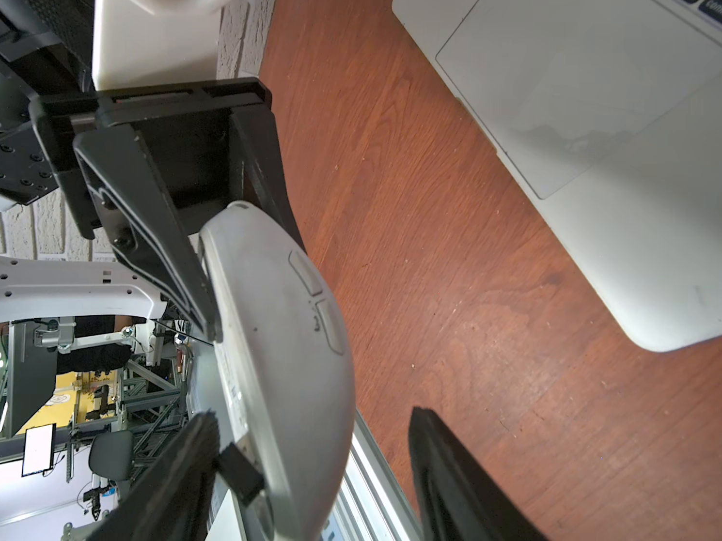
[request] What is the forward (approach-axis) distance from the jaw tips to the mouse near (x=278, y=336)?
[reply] 0.009 m
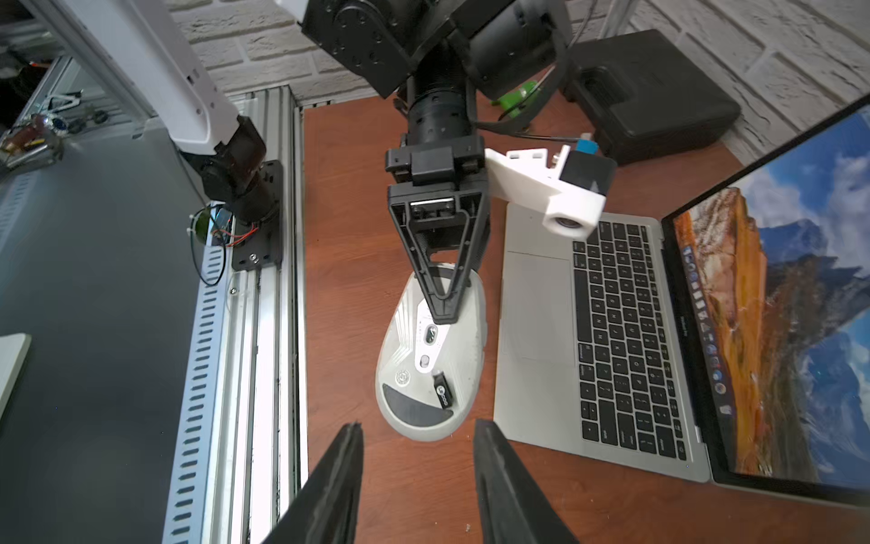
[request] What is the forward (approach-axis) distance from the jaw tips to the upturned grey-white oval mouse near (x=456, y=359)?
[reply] 0.079 m
